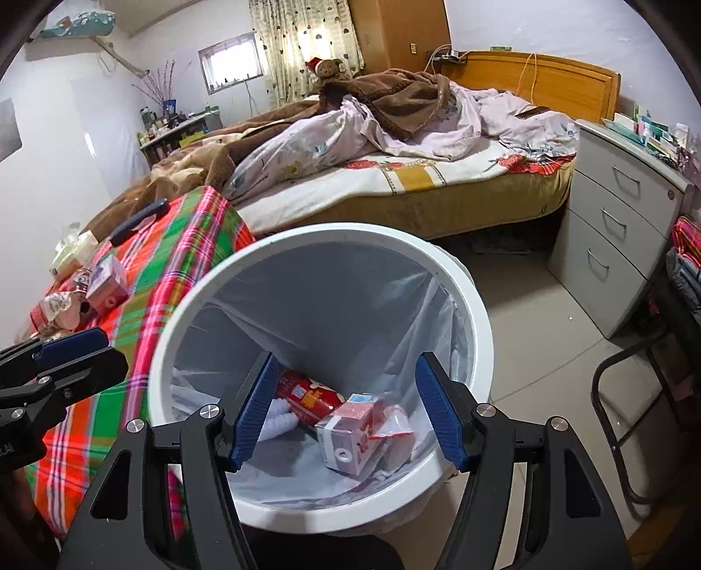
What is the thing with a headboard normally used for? It is normally used for sleeping or resting on.
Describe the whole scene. A gripper with blue pads is held over a lined round bin containing a few discarded items. To the left is a surface covered with a bright plaid cloth, and behind is an unmade bed with rumpled blankets. A grey drawer cabinet stands on the right, and a small window with a patterned curtain is at the back.
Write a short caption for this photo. A robot gripper reaches over an open bin in a lived-in bedroom.
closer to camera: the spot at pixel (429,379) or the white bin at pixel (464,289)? the spot at pixel (429,379)
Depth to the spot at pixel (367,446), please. approx. 20.2 centimeters
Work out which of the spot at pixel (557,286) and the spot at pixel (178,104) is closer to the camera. the spot at pixel (557,286)
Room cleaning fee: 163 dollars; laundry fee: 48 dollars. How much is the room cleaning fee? The room cleaning fee is 163 dollars.
